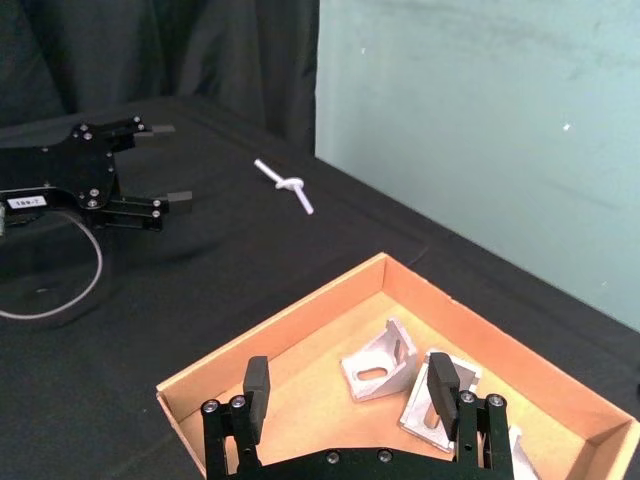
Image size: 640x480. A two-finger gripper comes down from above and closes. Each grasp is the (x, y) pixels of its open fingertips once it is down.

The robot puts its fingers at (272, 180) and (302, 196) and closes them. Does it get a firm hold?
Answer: No

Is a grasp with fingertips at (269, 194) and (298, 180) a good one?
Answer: Yes

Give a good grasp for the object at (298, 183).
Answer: [[272, 192], [306, 185]]

